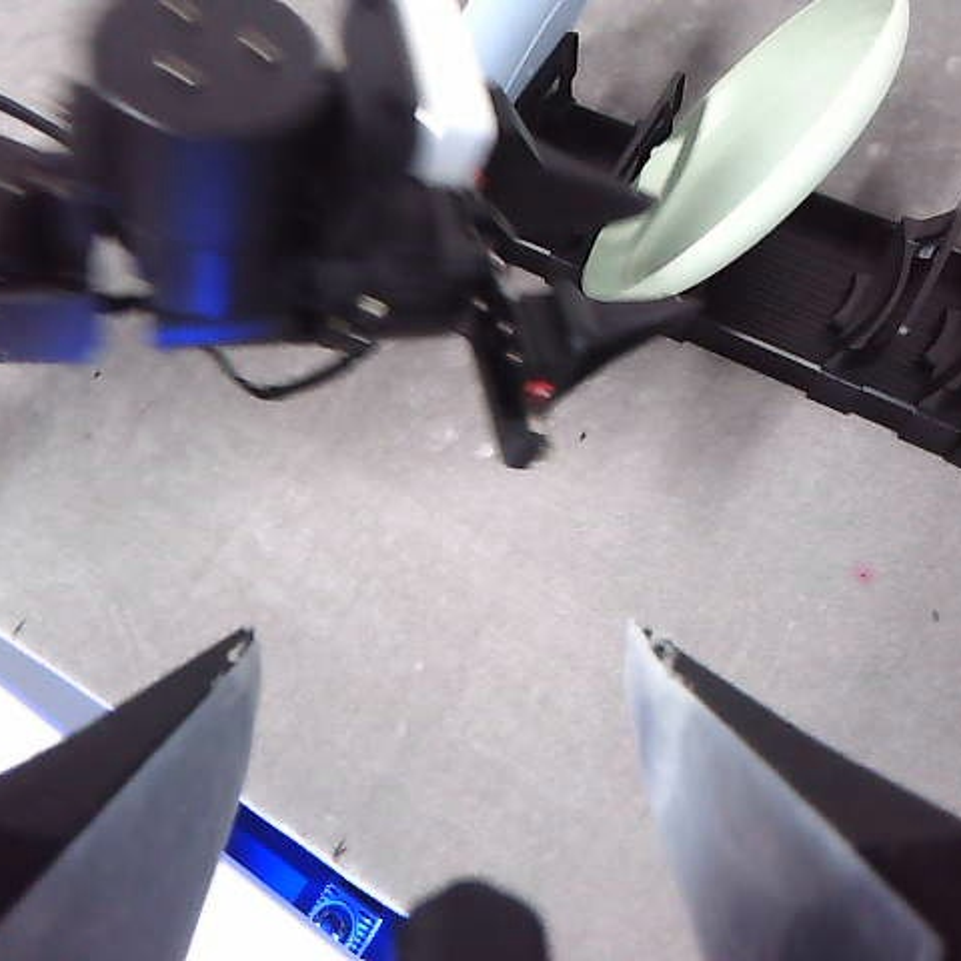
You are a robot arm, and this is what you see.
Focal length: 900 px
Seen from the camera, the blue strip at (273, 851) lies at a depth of 17.4 inches.
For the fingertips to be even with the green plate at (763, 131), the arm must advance 12.2 inches.
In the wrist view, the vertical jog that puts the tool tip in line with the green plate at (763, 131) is 2.8 inches up.
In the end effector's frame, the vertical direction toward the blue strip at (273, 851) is down.
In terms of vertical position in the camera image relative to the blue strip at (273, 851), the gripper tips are further up.
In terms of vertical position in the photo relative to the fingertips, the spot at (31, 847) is further down.
